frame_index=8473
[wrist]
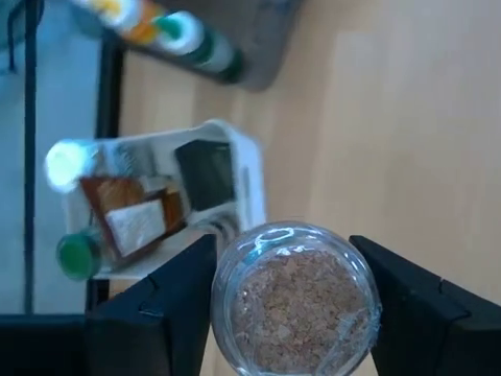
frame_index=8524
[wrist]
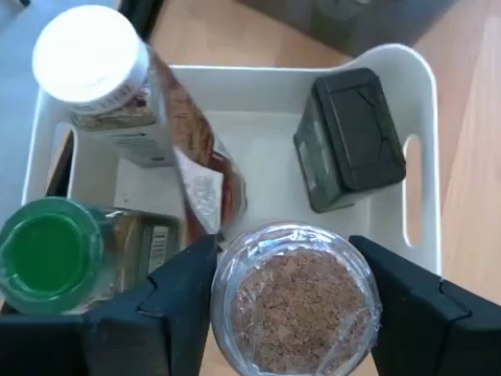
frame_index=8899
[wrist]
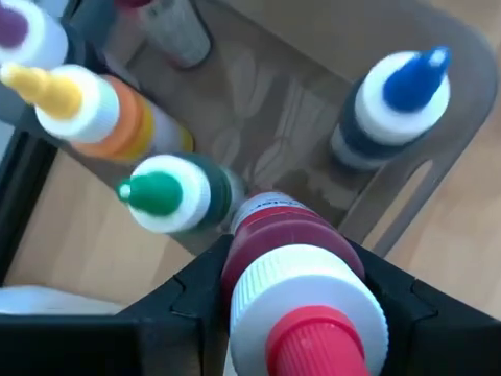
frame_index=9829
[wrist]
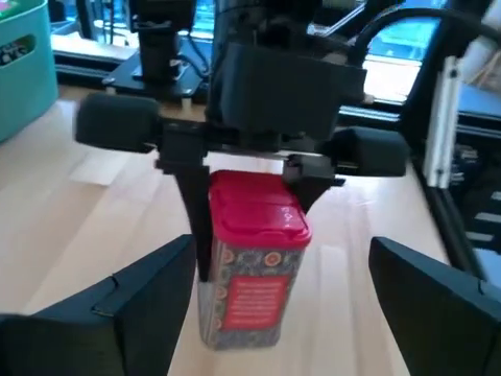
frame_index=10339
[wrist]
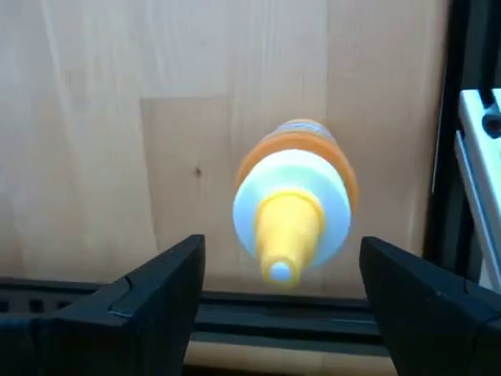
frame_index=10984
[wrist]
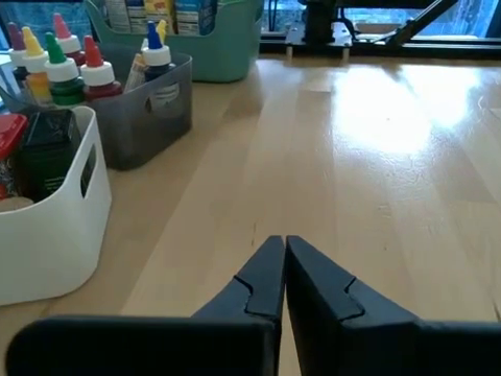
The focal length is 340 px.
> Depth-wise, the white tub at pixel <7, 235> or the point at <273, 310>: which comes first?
the point at <273, 310>
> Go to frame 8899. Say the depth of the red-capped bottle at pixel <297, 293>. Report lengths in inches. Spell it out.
two inches
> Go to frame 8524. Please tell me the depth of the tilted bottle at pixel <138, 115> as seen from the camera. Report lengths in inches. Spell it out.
six inches
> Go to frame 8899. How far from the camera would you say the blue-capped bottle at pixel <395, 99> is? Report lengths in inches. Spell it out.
four inches
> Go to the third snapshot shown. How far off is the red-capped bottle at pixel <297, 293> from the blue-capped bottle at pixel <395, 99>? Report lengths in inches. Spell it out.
three inches
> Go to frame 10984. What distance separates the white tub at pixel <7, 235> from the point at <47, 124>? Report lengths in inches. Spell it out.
four inches
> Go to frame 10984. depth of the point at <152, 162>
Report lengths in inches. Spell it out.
fourteen inches
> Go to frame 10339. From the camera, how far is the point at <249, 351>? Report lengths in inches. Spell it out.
eight inches
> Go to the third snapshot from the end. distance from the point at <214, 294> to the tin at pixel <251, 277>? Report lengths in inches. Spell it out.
one inch
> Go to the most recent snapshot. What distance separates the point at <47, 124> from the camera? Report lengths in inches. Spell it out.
ten inches
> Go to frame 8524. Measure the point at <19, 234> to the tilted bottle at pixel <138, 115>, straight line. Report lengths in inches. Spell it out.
three inches
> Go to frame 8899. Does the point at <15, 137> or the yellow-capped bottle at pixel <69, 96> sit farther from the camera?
the point at <15, 137>
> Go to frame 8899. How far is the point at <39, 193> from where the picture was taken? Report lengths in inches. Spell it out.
nine inches
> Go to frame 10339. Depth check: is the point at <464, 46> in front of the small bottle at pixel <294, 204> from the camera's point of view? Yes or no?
no
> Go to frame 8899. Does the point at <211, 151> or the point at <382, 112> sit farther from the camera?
the point at <211, 151>
